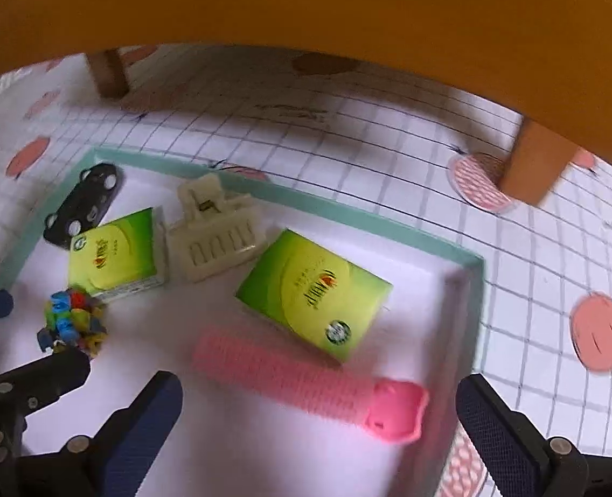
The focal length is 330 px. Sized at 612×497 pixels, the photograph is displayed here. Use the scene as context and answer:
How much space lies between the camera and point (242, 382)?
133mm

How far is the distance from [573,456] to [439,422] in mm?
90

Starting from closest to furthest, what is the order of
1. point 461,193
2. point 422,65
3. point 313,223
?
1. point 422,65
2. point 313,223
3. point 461,193

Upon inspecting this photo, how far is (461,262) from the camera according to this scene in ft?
0.547

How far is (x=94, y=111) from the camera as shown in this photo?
0.302 meters

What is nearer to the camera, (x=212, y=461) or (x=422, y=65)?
(x=422, y=65)

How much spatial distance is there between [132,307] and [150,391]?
107mm

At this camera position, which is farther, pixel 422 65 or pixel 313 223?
pixel 313 223

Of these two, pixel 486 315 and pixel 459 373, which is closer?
pixel 459 373

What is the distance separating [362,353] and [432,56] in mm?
138

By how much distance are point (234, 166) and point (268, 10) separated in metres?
0.163

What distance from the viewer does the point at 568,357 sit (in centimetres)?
15.4

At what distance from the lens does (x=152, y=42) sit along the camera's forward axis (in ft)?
0.331

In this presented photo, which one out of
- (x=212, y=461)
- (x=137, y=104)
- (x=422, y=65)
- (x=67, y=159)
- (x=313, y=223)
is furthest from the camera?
(x=137, y=104)

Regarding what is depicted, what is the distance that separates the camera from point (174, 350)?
0.164 meters

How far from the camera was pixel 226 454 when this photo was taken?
13.6 centimetres

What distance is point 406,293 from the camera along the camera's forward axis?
7.04 inches

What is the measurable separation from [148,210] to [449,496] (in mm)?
234

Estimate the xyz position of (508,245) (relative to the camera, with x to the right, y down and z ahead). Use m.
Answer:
(0.138, -0.004, 0.197)

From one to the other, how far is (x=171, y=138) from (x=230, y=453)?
0.244 metres

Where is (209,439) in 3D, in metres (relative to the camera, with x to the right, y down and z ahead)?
(-0.049, 0.094, 0.139)

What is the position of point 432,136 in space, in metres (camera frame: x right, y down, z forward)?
(0.106, -0.097, 0.255)

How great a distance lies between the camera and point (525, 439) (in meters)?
0.059
